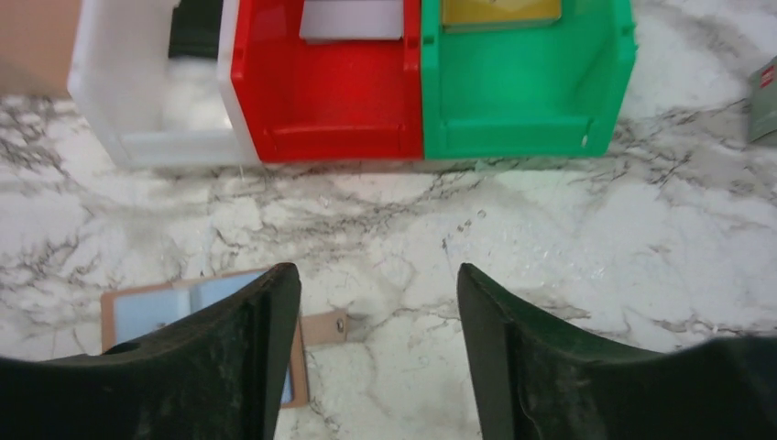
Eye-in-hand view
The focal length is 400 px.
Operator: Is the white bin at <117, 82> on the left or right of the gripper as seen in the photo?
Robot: left
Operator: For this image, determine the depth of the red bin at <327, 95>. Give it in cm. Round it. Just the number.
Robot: 32
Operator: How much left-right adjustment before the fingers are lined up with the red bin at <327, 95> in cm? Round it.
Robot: left: 5
